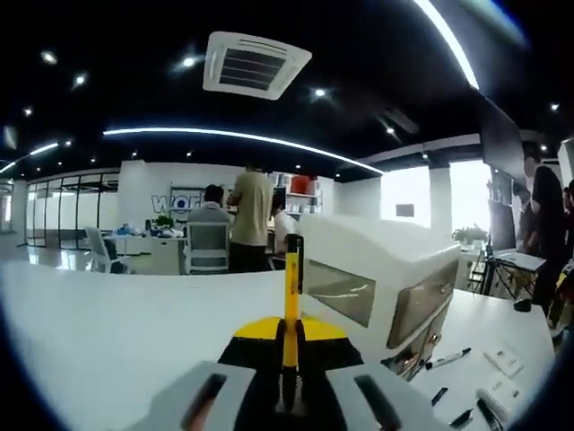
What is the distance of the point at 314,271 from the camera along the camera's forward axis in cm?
21.3

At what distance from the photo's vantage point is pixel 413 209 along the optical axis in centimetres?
407.7

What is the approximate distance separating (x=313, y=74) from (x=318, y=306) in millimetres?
2669

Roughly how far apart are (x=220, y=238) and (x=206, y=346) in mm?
1579

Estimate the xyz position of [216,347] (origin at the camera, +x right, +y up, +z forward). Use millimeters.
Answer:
(-141, -228, 291)

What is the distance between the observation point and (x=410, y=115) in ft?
7.740

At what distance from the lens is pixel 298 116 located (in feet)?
9.666

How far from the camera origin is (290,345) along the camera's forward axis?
0.325ft

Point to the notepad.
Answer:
[499,401]

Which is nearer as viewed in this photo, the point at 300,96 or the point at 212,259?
the point at 212,259

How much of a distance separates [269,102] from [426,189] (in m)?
4.056

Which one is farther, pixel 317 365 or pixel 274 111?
pixel 274 111

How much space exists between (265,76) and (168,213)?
379.6 centimetres

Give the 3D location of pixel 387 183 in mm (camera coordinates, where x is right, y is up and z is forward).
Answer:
(2709, 1248, 4672)

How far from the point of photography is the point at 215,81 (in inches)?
55.46

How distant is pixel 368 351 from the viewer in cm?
12.7

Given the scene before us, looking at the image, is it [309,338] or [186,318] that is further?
[186,318]

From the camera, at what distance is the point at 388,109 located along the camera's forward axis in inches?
93.82
